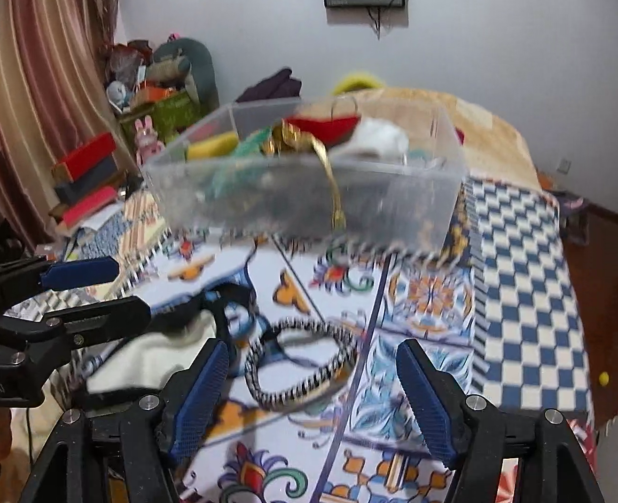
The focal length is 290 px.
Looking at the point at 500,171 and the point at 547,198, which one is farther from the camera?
the point at 500,171

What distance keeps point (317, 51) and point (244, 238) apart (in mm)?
1539

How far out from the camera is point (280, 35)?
130.4 cm

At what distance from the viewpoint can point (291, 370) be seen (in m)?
0.156

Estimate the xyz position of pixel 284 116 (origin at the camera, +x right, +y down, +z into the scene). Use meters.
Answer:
(-0.029, -0.159, 0.317)

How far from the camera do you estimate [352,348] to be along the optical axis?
0.530 feet

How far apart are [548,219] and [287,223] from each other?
263 millimetres

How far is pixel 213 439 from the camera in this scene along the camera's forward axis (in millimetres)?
128

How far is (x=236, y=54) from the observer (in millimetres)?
1436

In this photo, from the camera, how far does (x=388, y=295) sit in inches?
7.36

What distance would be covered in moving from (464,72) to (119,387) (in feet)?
5.586

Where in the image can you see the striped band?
[299,364]

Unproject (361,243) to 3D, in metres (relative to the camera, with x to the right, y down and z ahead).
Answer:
(0.040, -0.007, 0.222)

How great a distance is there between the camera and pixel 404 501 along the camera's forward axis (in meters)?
0.095

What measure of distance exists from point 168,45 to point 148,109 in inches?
21.35

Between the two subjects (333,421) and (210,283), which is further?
(210,283)

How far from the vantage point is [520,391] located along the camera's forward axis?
12.3 cm

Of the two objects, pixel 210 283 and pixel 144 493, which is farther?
pixel 210 283
